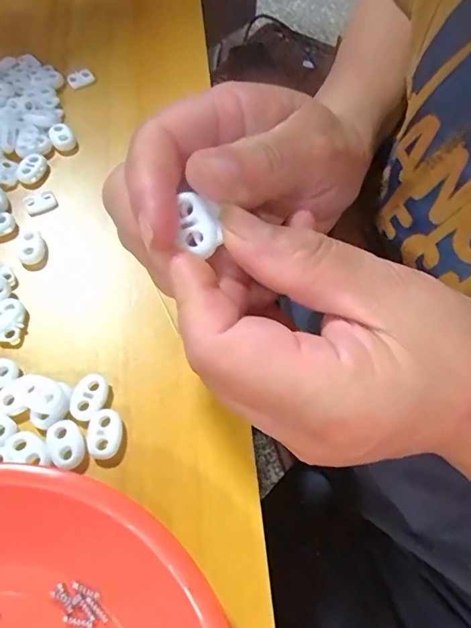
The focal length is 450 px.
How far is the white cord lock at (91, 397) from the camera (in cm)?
21.1
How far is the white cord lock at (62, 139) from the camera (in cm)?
29.6
